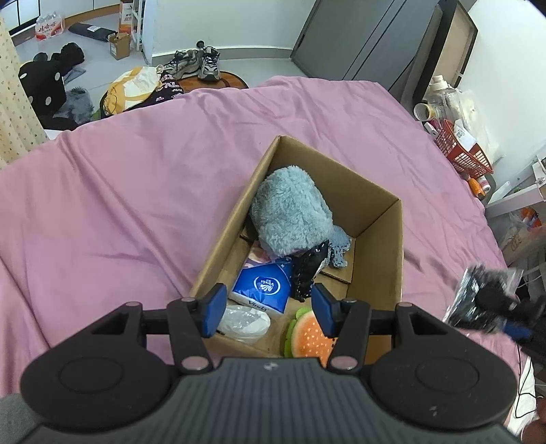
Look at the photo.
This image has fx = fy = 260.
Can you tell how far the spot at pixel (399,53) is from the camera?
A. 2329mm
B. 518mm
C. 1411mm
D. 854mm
D. 854mm
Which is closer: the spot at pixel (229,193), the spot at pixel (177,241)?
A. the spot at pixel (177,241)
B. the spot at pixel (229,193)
A. the spot at pixel (177,241)
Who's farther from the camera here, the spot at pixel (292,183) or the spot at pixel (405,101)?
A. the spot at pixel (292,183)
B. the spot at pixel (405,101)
B. the spot at pixel (405,101)
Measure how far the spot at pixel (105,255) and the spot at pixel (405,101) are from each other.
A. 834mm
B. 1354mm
A. 834mm
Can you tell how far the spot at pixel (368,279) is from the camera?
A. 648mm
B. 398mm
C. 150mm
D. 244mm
D. 244mm
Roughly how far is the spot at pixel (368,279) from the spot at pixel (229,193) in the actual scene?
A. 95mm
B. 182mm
B. 182mm
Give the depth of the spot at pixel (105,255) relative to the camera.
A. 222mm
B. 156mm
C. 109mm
A. 222mm
